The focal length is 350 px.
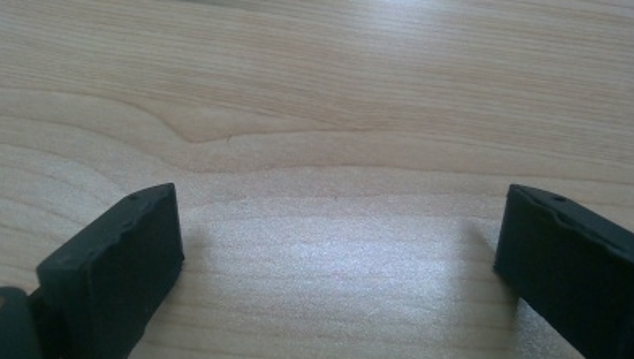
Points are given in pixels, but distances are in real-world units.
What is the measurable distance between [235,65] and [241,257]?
0.074m

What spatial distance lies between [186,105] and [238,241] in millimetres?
54

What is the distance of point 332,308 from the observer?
0.094m

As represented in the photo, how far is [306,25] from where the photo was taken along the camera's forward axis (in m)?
0.143

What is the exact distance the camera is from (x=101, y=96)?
12.4cm

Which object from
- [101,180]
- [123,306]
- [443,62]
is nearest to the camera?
[123,306]

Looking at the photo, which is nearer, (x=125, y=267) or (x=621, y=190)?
(x=125, y=267)

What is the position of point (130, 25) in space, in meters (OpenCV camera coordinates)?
(-0.077, -0.064, 0.142)

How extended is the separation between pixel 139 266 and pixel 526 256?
3.19 inches

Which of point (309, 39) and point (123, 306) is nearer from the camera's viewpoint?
point (123, 306)

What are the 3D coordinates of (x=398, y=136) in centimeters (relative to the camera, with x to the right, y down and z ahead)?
(2.7, -1.4, 11.9)

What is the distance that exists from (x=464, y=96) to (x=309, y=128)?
5.8 centimetres

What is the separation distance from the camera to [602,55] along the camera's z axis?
0.452ft

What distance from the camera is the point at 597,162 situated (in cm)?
11.6

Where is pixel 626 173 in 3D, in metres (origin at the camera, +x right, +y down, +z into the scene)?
(0.099, -0.002, 0.114)

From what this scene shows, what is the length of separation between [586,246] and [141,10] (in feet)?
0.556

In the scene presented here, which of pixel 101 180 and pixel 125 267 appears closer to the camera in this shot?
pixel 125 267

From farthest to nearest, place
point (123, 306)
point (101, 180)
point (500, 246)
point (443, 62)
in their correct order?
point (443, 62) → point (101, 180) → point (500, 246) → point (123, 306)

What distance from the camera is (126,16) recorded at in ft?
0.471

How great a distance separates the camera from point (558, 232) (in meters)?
0.069

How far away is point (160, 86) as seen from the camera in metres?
0.127

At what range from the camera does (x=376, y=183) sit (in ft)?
0.363
